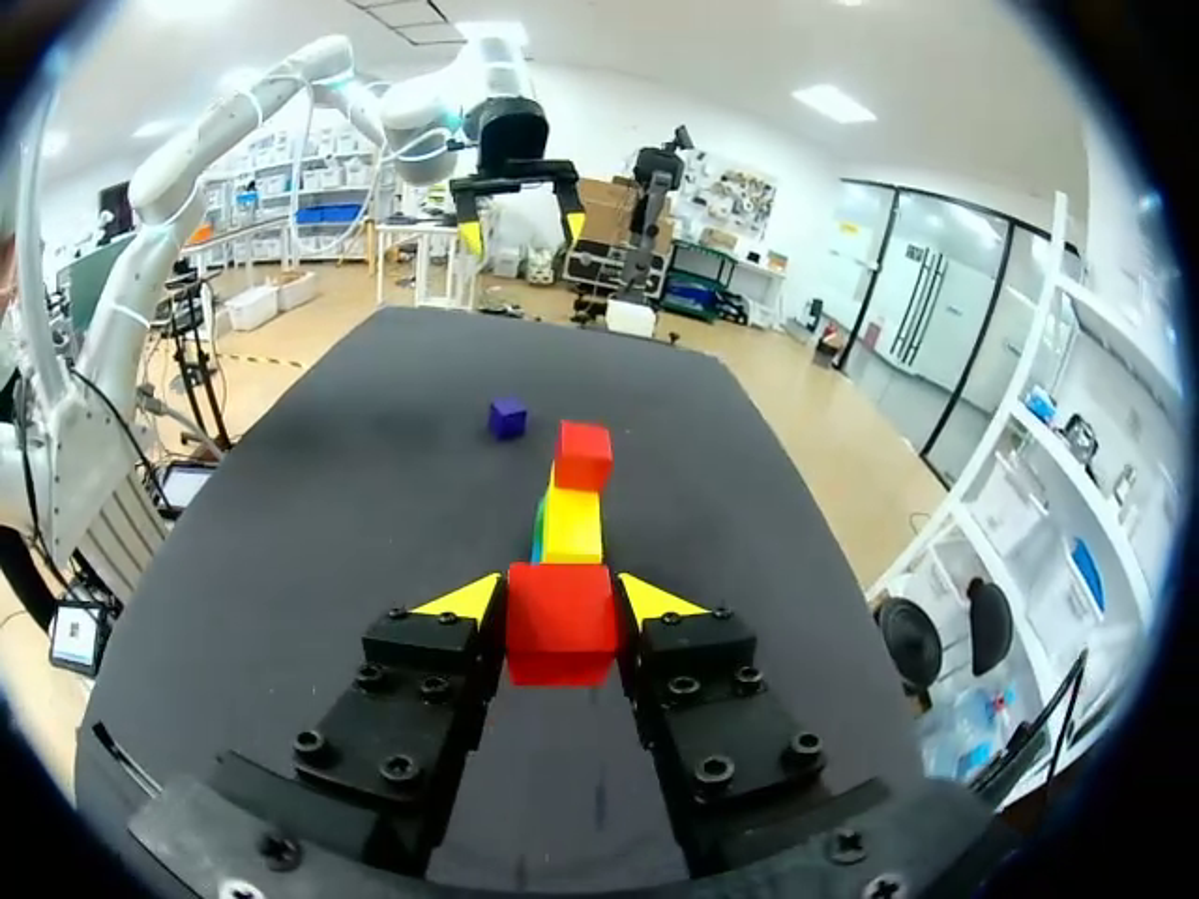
1. Dragging both straight at the camera, does the red cube seen at 585,444 reach it after the small purple cube seen at 510,412?
no
2. A rangefinder aimed at the small purple cube seen at 510,412 accidentally measured the red cube seen at 585,444 instead. Is the resulting reading for the small purple cube seen at 510,412 too high or too low?
too low
